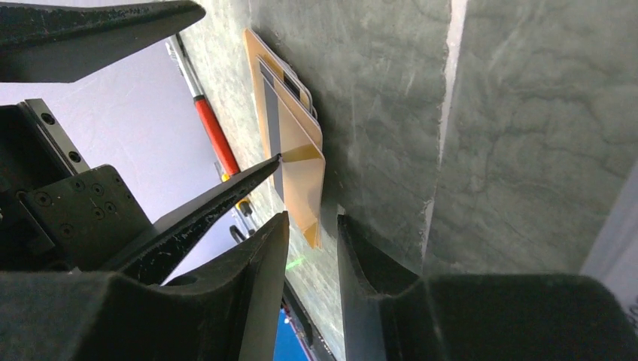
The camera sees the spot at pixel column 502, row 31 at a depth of 5.2 cm.
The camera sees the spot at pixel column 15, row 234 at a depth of 12.3 cm.
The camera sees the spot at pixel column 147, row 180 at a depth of 61.0 cm.
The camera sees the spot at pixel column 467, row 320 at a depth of 3.0 cm.
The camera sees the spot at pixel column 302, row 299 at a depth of 39.5 cm.
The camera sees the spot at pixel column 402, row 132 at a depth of 8.7 cm.
